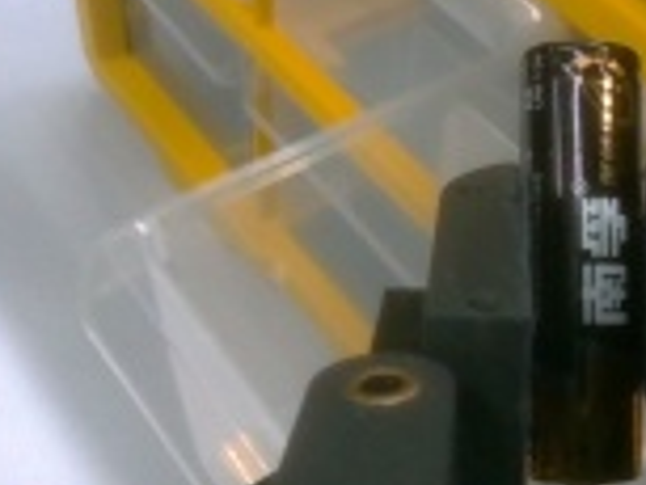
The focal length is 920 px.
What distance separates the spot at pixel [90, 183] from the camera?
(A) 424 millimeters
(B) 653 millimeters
(A)

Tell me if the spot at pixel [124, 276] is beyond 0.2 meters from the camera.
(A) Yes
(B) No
(B)

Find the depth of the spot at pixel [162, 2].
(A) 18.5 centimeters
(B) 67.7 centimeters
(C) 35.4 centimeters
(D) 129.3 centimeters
(C)

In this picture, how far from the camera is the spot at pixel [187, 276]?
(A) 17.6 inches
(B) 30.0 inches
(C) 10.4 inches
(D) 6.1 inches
(D)

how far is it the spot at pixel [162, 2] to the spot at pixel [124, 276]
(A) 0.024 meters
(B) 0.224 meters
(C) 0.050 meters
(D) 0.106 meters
(B)

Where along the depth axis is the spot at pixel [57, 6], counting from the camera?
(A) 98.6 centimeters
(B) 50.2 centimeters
(B)

